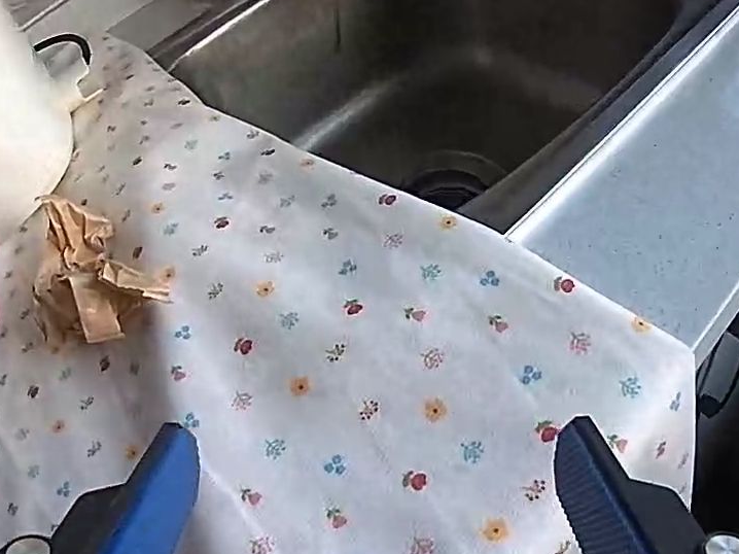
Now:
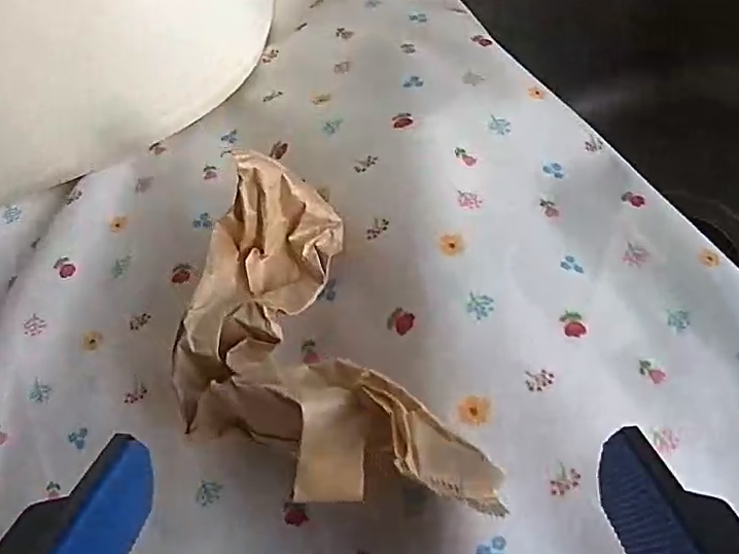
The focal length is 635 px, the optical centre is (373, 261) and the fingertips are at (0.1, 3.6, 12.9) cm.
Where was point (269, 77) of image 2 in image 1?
[76, 168]
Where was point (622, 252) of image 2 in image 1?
[256, 180]
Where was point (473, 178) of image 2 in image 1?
[173, 175]
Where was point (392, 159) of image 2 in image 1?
[132, 181]
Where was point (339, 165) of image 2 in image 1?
[108, 196]
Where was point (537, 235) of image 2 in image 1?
[207, 189]
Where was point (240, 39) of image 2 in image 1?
[54, 151]
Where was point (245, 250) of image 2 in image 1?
[62, 249]
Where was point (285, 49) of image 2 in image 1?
[83, 149]
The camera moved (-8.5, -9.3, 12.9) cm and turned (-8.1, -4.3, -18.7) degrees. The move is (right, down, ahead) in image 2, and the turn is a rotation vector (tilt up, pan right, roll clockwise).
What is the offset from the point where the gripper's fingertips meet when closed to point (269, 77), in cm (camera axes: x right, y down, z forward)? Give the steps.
Same point in image 1: (76, 168)
Lens distortion: too large to triangulate
Depth by eye ≈ 24.3 cm
Right of the camera ≈ -4.1 cm
Down from the camera ≈ -7.3 cm
Offset = (right, down, depth) − fingertips = (-4.1, -7.3, 24.3) − (0.1, 3.6, 12.9) = (-4.2, -10.9, 11.4) cm
Would the fingertips close on that exact spot? no
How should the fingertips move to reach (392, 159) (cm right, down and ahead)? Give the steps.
Same point in image 1: (132, 181)
Lens distortion: too large to triangulate
Depth by eye ≈ 19.4 cm
Right of the camera = (x − centre x) × depth ÷ focal length = (392 − 373) × 19.4 ÷ 635 = 0.6 cm
Down from the camera = (y − centre y) × depth ÷ focal length = (159 − 261) × 19.4 ÷ 635 = -3.1 cm
Offset = (right, down, depth) − fingertips = (0.6, -3.1, 19.4) − (0.1, 3.6, 12.9) = (0.5, -6.7, 6.5) cm
Would the fingertips close on that exact spot? no
